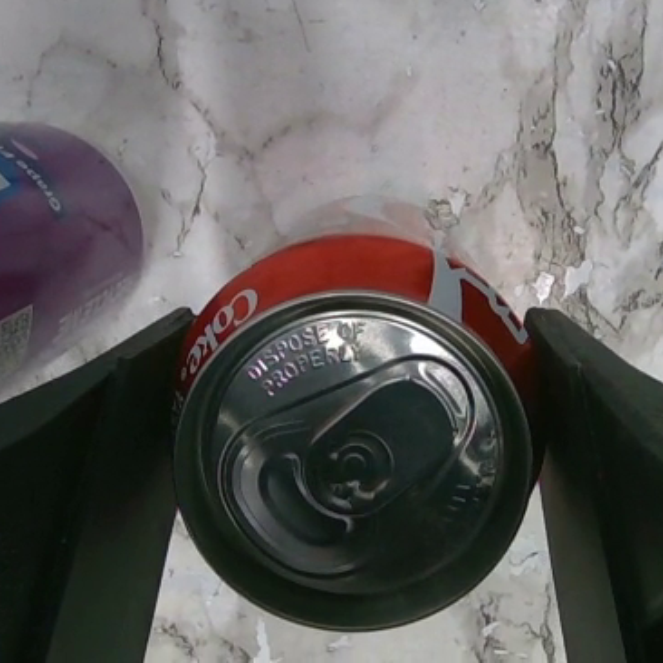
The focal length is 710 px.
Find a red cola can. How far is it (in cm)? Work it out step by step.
Location: (359, 450)
Endpoints: (205, 555), (507, 306)
Size in the image = √((507 - 205)² + (555 - 306)²) = 391 px
Real size ≈ 6.2 cm
Depth = focal length · real size / size in the image = 710 · 6.2 / 391 = 11.3 cm
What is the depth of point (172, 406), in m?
0.127
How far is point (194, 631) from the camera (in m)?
0.234
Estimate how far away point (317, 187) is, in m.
0.215
